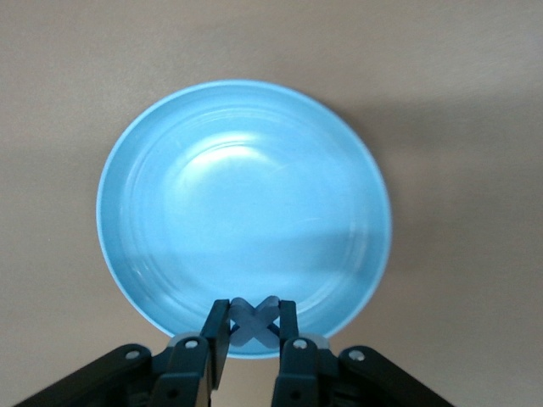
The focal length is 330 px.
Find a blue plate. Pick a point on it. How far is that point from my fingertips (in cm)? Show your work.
Where the fingertips would meet: pixel (253, 331), depth: about 16.4 cm
Blue plate: pixel (240, 191), depth: about 23.6 cm
Ahead = object depth - fingertip depth = 23.6 - 16.4 = 7.2 cm
Right of the fingertips: about -1.4 cm
Down from the fingertips: about -7.4 cm
Total distance = sqrt(ahead^2 + right^2 + down^2) = sqrt(7.2^2 + (-1.4)^2 + (-7.4)^2) = 10.4 cm
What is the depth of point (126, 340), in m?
0.285
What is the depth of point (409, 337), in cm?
26.5
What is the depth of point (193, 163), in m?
0.233
